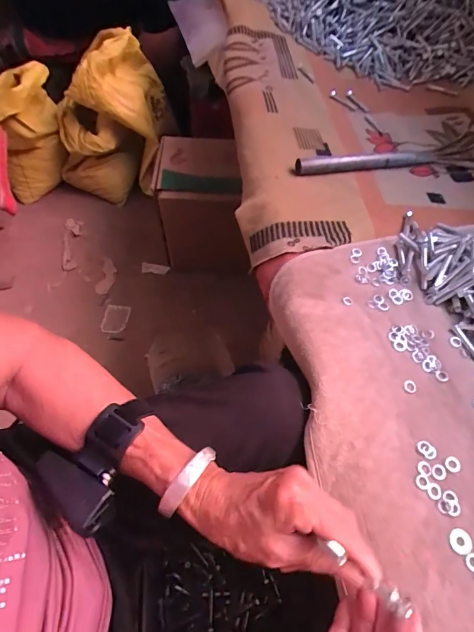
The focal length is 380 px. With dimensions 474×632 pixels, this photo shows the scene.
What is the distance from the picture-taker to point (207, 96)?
994 millimetres

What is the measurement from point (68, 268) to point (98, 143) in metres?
0.326

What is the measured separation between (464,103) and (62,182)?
3.199 ft

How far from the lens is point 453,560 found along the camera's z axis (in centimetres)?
30.7

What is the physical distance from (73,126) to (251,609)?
3.589ft

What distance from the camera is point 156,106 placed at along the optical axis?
39.45 inches

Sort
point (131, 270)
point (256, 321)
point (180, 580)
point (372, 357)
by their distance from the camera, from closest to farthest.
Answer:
point (372, 357)
point (180, 580)
point (256, 321)
point (131, 270)

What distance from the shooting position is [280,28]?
74.5cm

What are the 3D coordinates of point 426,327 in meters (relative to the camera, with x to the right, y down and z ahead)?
(0.206, 0.013, 0.416)

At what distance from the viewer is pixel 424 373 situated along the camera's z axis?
0.391 metres

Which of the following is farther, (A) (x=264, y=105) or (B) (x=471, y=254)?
(A) (x=264, y=105)

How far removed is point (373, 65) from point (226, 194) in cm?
34.4

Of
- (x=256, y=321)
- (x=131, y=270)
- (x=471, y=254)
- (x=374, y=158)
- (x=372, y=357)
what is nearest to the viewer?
(x=372, y=357)

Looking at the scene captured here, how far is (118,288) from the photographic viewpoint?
0.997 m

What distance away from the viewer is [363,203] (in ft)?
1.686

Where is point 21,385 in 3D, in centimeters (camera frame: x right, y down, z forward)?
(-17.2, 5.5, 30.4)

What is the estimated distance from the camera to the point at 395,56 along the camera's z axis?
70.3cm

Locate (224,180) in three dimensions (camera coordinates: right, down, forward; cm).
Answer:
(-2.6, -27.2, 77.1)

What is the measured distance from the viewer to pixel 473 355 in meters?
0.400

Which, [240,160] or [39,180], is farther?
[39,180]

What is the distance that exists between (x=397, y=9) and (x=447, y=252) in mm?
557

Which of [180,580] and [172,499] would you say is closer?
[172,499]

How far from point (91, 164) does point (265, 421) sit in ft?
3.094
